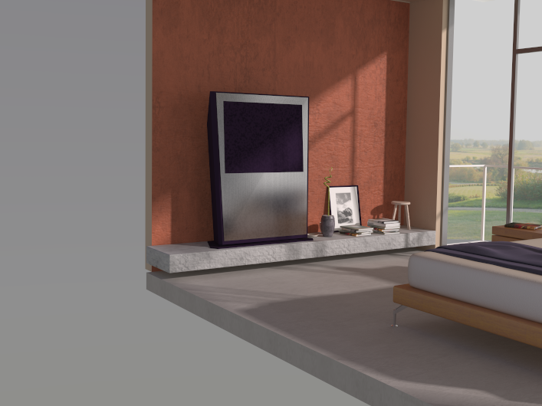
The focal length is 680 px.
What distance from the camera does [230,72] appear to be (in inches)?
288

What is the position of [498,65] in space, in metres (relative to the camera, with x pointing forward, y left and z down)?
(24.20, -8.25, -4.98)

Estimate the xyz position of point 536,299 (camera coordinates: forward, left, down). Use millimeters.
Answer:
(4078, -1607, 588)

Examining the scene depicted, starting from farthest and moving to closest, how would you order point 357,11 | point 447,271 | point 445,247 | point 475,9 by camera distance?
point 475,9 → point 357,11 → point 445,247 → point 447,271

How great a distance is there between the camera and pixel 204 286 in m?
6.40

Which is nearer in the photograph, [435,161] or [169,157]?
[169,157]

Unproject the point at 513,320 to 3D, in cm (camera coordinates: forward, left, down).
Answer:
(419, -150, 73)

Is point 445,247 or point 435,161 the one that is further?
point 435,161

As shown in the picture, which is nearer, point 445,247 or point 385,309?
point 445,247

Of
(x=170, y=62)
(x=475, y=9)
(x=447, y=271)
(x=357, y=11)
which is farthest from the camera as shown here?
(x=475, y=9)

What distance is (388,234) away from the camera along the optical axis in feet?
26.2

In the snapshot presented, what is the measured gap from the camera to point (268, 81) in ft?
24.9

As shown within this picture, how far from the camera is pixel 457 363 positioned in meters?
4.30

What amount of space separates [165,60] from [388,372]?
414 cm

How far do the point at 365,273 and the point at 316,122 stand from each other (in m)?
1.97

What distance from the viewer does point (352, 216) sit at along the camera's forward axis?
8.31 metres

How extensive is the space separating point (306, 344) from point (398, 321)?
953mm

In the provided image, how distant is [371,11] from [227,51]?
6.90 ft

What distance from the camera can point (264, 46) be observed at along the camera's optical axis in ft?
24.7

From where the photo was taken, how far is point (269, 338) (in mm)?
5024

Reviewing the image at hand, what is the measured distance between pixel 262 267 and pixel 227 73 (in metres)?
2.12

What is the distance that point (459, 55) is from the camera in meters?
24.3

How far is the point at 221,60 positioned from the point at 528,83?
19.7 metres
